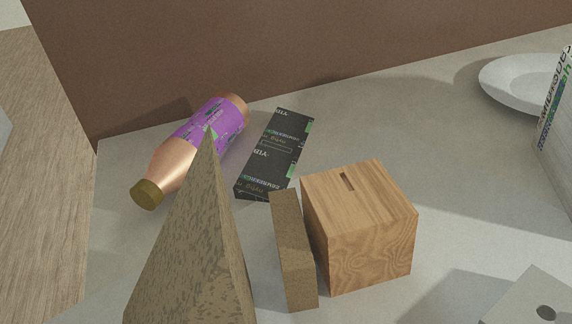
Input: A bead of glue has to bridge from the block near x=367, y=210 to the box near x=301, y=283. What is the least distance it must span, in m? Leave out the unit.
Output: 0.003
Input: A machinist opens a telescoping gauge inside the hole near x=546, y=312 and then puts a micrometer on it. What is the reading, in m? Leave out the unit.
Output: 0.012
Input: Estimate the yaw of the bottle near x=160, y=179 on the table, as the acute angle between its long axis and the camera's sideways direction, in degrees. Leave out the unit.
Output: 66
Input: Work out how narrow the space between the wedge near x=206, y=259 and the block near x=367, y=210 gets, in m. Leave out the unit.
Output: 0.057
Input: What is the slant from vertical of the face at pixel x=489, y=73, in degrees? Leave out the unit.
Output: 80
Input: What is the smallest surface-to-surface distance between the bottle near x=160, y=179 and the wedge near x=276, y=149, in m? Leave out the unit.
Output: 0.025
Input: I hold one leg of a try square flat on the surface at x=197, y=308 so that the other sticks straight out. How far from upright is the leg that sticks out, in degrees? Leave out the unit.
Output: 90
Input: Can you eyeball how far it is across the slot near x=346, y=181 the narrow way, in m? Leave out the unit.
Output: 0.004
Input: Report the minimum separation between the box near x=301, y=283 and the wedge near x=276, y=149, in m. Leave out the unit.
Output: 0.036
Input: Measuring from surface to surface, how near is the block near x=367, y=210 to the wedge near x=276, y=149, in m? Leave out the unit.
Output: 0.048
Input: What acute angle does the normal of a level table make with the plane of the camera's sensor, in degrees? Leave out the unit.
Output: 38
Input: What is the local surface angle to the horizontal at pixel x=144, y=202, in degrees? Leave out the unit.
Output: 90
